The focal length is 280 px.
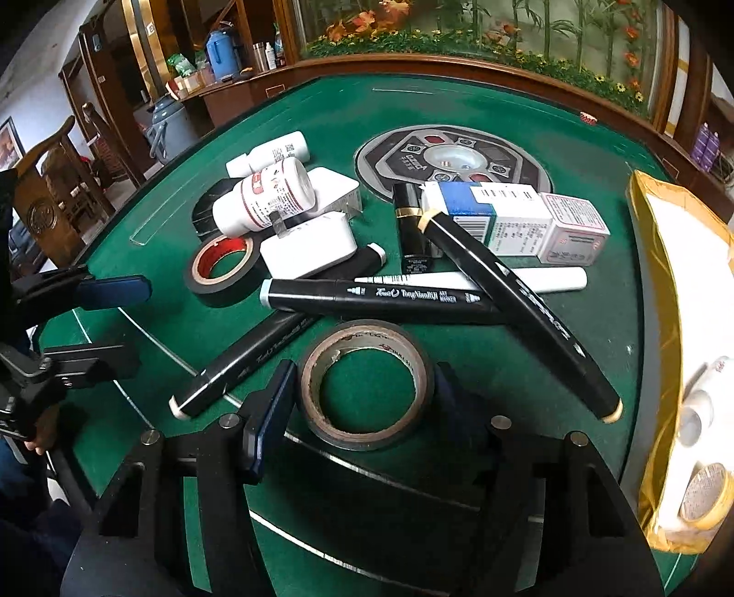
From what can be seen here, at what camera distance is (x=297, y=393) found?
0.11 m

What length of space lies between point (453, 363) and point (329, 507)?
8.9cm

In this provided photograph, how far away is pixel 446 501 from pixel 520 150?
1.075 ft

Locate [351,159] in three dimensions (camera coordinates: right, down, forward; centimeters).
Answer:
(-1.2, -13.9, 25.3)

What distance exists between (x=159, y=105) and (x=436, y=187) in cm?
119.3

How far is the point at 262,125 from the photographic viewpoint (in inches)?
14.44

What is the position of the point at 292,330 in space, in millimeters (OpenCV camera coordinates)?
(-37, 15, 141)

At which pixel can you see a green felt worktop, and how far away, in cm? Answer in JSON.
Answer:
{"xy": [597, 331], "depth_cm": 12.7}

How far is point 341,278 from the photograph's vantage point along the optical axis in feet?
0.49

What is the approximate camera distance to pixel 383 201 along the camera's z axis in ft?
0.68

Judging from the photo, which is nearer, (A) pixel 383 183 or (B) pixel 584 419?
(B) pixel 584 419

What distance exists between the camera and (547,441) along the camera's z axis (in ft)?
0.21

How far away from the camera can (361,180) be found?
0.23 metres

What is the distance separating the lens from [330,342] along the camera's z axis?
0.13 m

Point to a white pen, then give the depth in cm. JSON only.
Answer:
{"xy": [542, 278], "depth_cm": 14.3}

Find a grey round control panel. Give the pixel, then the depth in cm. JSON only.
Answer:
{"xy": [452, 159], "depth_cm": 23.7}

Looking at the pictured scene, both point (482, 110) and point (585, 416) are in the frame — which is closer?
point (585, 416)

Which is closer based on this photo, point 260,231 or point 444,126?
point 260,231

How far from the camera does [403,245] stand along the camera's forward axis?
0.526 feet

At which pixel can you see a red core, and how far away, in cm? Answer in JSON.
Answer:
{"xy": [220, 267], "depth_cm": 18.6}

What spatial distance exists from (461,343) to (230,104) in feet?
5.61
